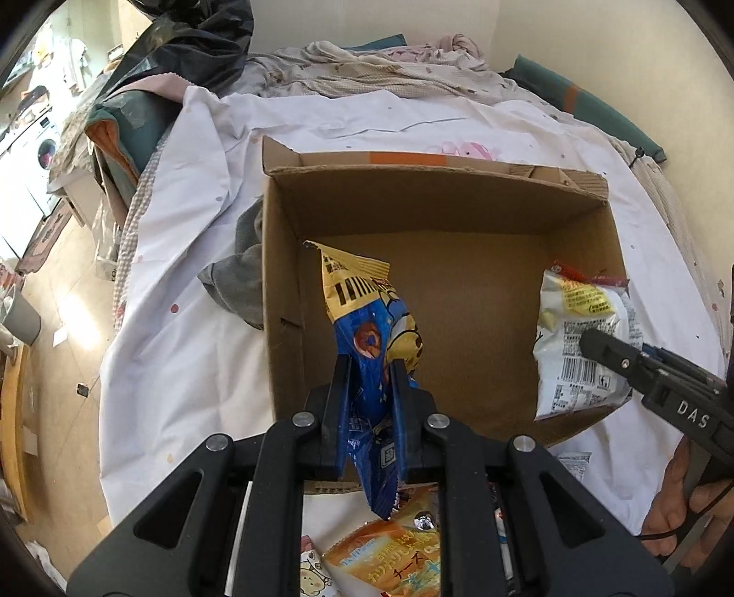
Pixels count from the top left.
How far back from the lens is the open cardboard box near (x=458, y=188), in mm? Number only. 172
how far away is the spot at (x=159, y=167) from the camera in this shot
Measure in mm. Number only. 300
I'd like the distance from the camera to the spot at (x=530, y=304). Measure in mm. Number only. 256
Depth reading at the spot at (x=499, y=199), in mm? Number only. 187
How far does the spot at (x=311, y=437) lie from the point of view of this shot, in mm? Number only. 70
Relative to the camera, is the spot at (x=361, y=509) nearer than the spot at (x=492, y=304)? Yes.
